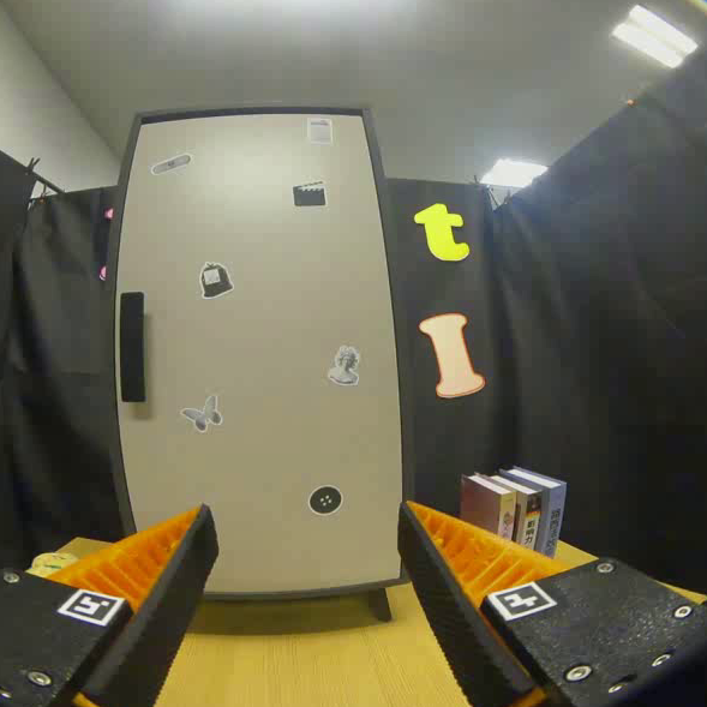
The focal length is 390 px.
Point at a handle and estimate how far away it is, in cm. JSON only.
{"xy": [131, 347], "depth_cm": 43.0}
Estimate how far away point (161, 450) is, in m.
0.427
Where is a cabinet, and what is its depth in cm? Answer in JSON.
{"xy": [259, 353], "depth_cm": 46.0}
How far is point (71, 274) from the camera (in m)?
1.214
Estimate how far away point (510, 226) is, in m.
1.107
